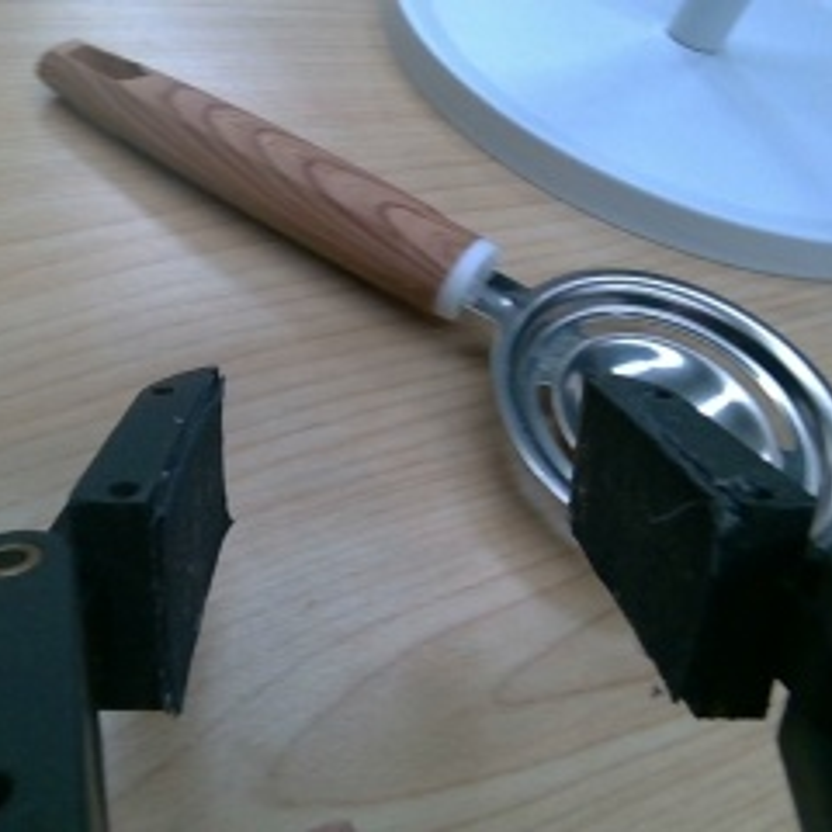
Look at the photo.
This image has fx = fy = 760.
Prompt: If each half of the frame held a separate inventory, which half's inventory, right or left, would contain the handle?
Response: Left.

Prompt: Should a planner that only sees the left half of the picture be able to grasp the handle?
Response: Yes.

